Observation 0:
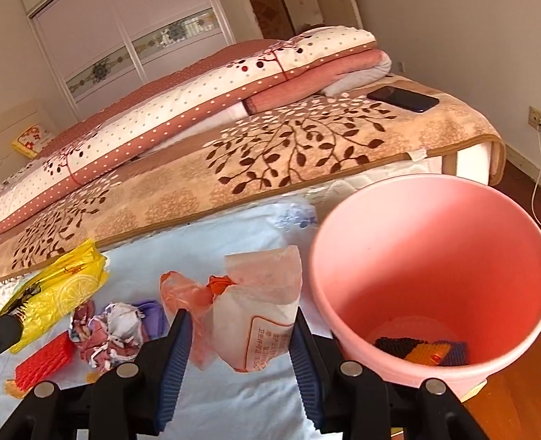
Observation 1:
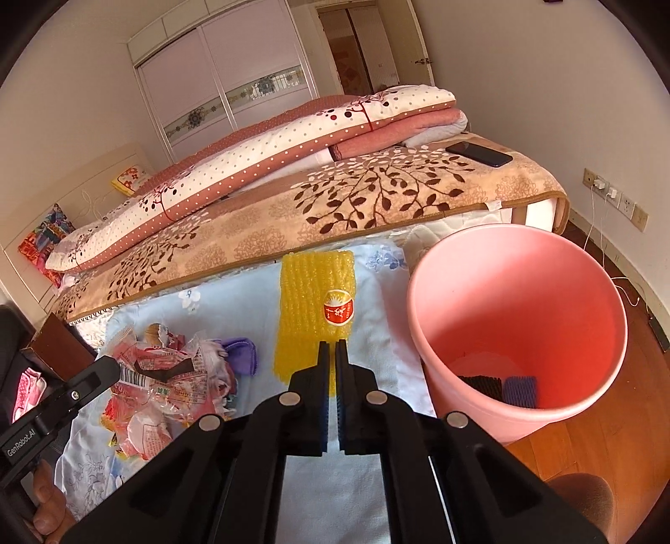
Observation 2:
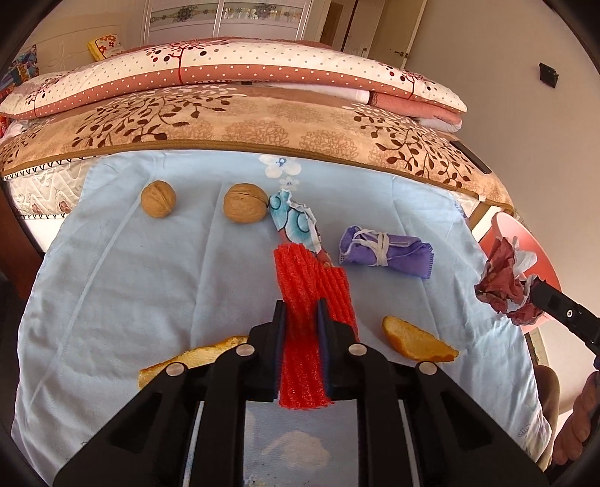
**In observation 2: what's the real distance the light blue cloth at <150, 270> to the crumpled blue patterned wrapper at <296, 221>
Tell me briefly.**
Looks like 5 inches.

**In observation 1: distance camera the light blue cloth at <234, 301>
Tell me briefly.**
The light blue cloth at <234, 301> sits about 13 inches away.

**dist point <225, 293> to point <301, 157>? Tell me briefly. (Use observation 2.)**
~11 inches

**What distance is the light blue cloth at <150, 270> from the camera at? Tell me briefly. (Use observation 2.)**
Approximately 6 inches.

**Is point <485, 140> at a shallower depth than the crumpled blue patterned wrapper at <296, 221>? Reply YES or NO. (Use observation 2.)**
NO

